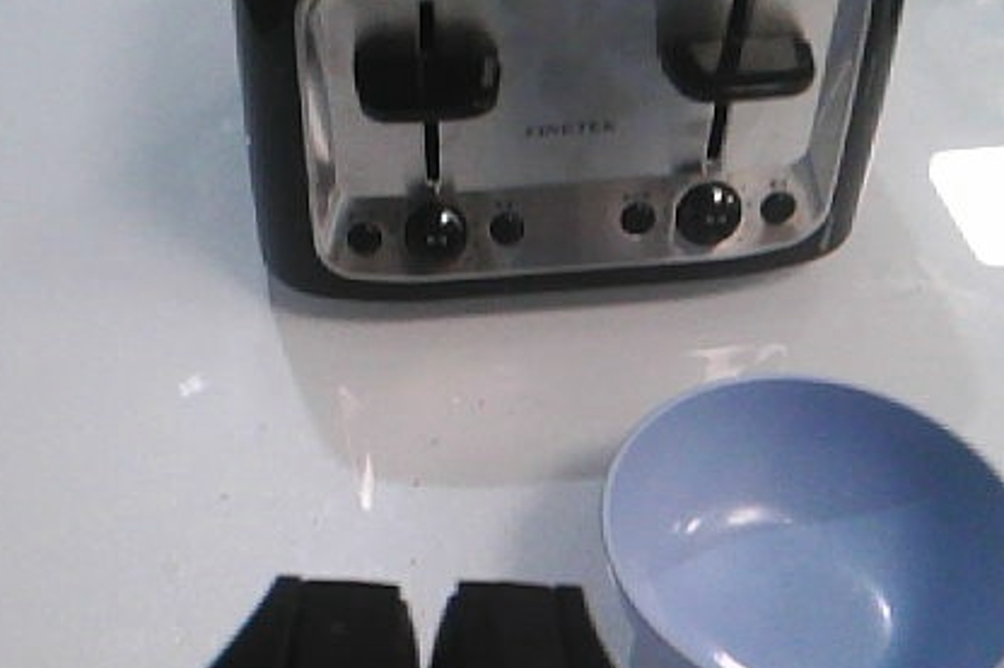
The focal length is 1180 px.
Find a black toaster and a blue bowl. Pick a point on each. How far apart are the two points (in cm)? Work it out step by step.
Black toaster: pixel (515, 78), depth ≈ 44.9 cm
Blue bowl: pixel (809, 538), depth ≈ 43.2 cm
Offset in the image plane ≈ 20.2 cm
Depth offset = 44.9 − 43.2 = 1.7 cm
Distance = √(offset in the image plane² + depth offset²) = √(20.2² + 1.7²) = 20.3 cm
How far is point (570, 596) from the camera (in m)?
0.11
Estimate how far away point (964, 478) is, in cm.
39.7
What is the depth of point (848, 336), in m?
0.51
